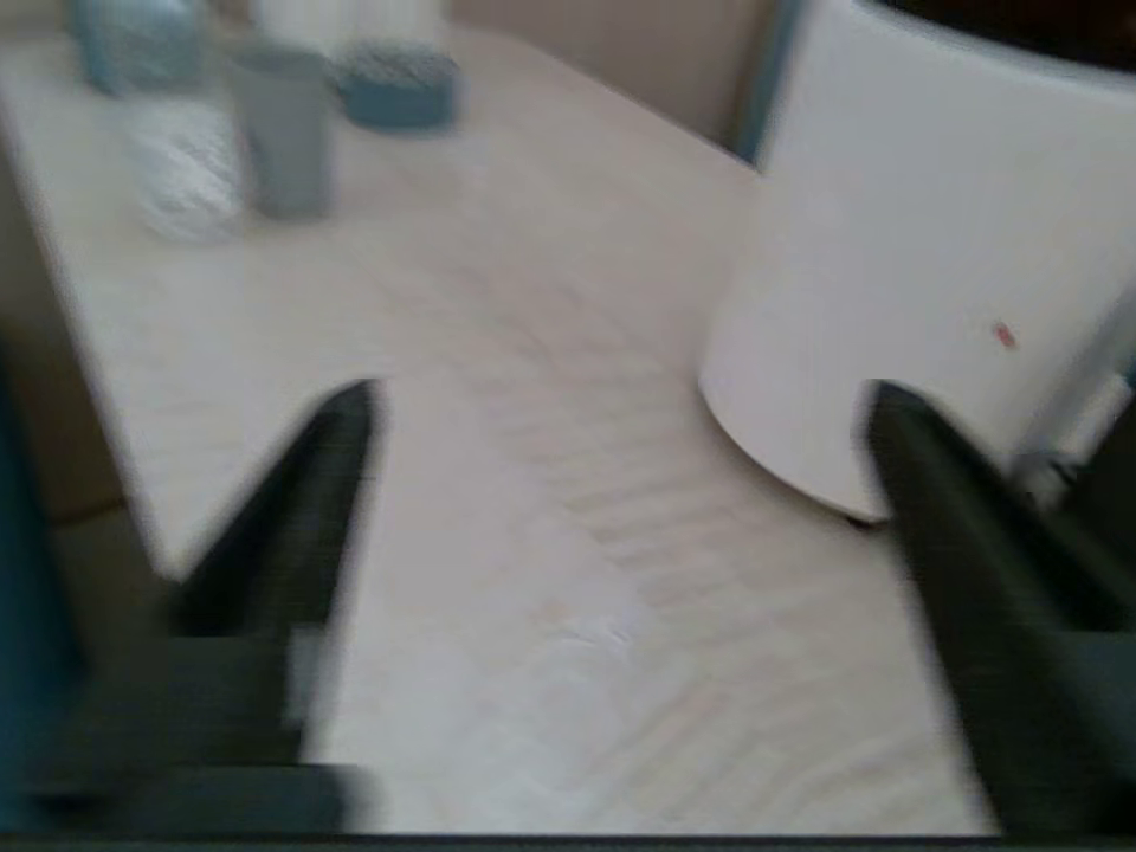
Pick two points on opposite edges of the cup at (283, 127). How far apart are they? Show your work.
Real span ≈ 6.6 cm
Edge pixels: (242, 131), (328, 124)
Span in pixels = √((328 − 242)² + (131 − 124)²) = 86 px
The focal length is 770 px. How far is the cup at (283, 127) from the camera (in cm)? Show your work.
Depth = focal length × real span / span in pixels = 770 × 6.6 / 86 = 59.1 cm
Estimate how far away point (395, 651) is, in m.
0.355
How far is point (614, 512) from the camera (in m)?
0.439
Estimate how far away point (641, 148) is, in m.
0.902
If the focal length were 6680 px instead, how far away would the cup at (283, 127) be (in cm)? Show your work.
Depth = focal length × real span / span in pixels = 6680 × 6.6 / 86 = 512.7 cm
